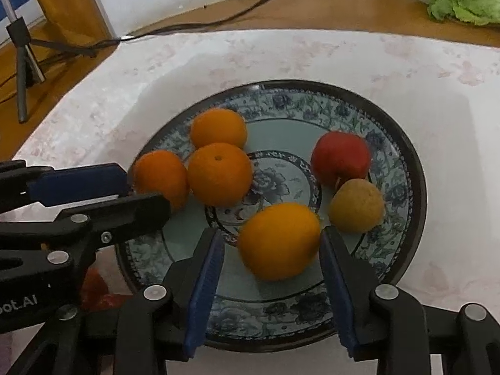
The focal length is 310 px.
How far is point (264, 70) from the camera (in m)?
0.264
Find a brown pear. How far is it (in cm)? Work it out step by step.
Location: (355, 203)
Opposite edges: (337, 190), (377, 226)
Size in pixels = sqrt((377 - 337)^2 + (226 - 190)^2) = 54 px
True size ≈ 2.5 cm
Depth = focal length * true size / size in pixels = 310 * 2.5 / 54 = 14.4 cm
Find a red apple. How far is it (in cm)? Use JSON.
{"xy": [341, 157], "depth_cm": 14.9}
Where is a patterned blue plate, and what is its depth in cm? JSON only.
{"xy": [397, 140], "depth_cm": 16.6}
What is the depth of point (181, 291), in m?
0.079
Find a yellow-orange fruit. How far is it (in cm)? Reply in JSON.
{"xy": [279, 241], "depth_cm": 11.1}
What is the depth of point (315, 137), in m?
0.194
